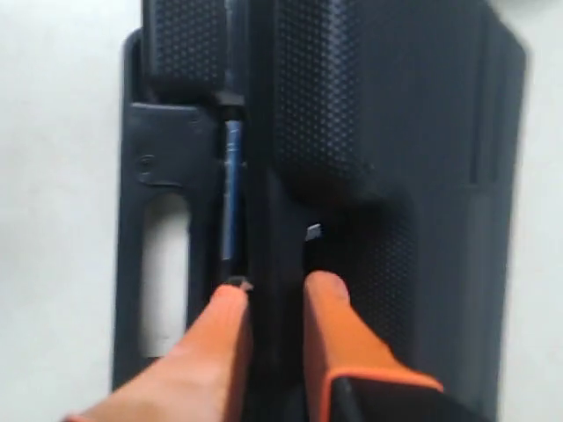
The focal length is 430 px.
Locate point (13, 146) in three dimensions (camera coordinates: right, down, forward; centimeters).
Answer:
(-14.6, -2.6, 24.0)

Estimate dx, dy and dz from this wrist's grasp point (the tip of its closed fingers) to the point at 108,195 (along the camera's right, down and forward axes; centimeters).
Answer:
(-9.8, -3.1, 12.9)

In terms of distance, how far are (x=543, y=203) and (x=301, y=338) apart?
0.927ft

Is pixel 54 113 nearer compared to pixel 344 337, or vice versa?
pixel 344 337

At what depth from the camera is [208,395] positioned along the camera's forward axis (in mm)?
65

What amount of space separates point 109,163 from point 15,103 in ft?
0.190

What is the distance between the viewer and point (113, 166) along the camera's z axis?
9.84 inches

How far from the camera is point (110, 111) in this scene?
25.0 cm

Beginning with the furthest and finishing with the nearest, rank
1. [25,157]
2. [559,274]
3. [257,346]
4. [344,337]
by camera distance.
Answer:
1. [559,274]
2. [25,157]
3. [257,346]
4. [344,337]

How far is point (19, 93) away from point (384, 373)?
246 millimetres

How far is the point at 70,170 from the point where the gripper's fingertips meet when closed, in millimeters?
177

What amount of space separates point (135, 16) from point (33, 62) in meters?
0.062

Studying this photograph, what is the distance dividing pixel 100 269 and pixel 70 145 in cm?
7.2

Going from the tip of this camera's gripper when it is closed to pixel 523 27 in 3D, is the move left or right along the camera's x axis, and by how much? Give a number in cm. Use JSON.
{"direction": "right", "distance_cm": 17.5}

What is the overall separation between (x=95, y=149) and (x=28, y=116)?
38 millimetres

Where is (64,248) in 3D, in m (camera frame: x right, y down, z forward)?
(-0.122, 0.031, 0.247)

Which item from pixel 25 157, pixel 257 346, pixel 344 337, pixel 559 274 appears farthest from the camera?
pixel 559 274

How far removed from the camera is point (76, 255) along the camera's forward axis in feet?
0.815

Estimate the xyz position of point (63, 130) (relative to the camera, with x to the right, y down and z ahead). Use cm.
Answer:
(-12.1, -3.5, 24.4)

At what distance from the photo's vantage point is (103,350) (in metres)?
0.253

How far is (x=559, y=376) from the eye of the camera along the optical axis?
33.2 centimetres

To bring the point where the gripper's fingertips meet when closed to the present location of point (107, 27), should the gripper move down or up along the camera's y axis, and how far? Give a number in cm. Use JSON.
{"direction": "up", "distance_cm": 12.7}

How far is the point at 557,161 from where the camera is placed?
12.78 inches

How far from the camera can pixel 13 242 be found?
0.794ft

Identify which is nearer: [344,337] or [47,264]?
[344,337]

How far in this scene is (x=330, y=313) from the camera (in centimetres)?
9.4

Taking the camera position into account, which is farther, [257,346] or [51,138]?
[51,138]
